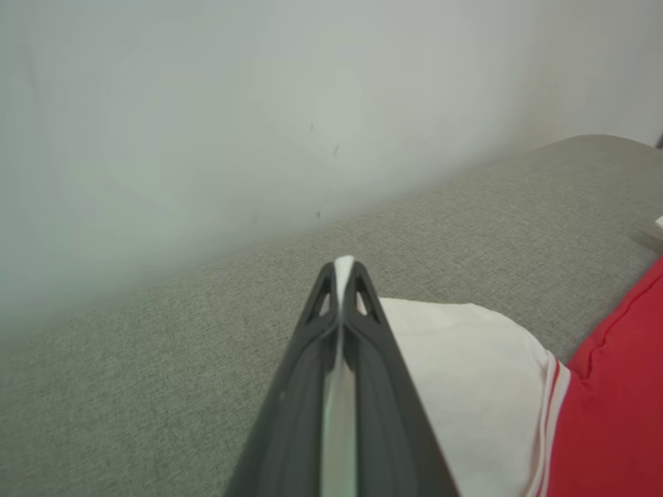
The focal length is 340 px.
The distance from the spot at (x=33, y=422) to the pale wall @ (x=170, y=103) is 26.4 cm.
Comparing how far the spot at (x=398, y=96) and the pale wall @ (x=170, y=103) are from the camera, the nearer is the pale wall @ (x=170, y=103).
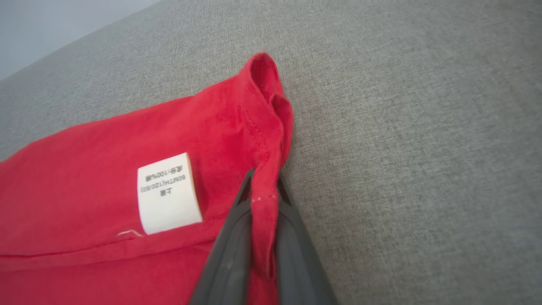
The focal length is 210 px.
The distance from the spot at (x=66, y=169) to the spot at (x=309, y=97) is 15.1 cm.
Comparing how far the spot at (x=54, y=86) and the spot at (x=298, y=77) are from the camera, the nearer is the spot at (x=298, y=77).
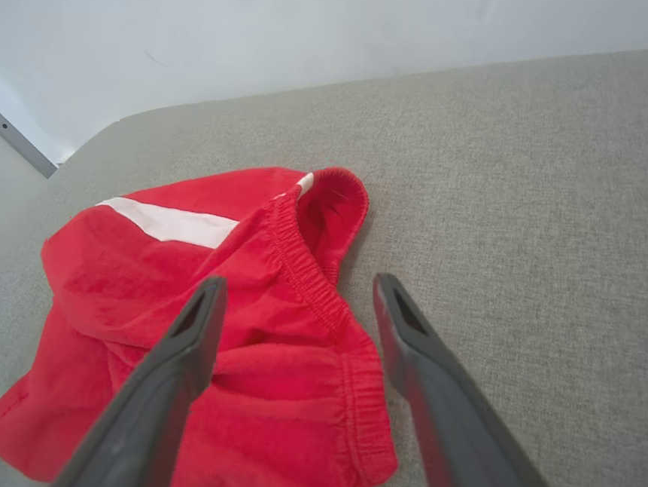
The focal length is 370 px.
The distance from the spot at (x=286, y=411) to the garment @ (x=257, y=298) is 6.6 cm.
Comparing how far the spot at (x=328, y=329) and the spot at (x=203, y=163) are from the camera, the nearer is the spot at (x=328, y=329).
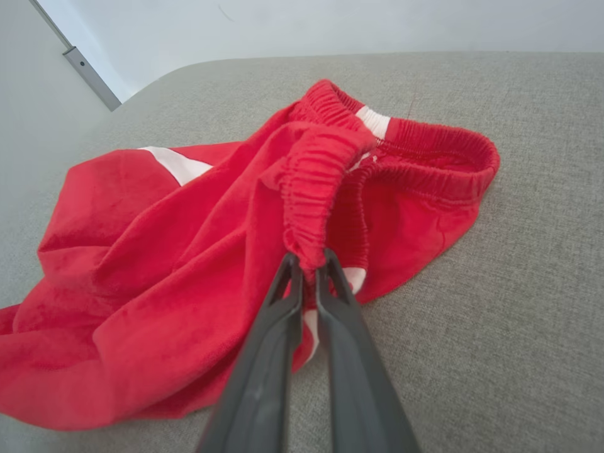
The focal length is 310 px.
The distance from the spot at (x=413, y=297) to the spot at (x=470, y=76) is 19.9 cm.
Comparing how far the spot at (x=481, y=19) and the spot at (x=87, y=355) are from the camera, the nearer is the spot at (x=87, y=355).
